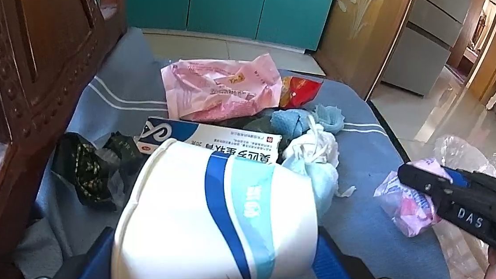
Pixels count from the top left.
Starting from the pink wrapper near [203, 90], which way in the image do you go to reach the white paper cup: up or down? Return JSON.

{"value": "down"}

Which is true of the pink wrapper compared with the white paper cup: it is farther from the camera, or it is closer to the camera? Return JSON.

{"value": "farther"}

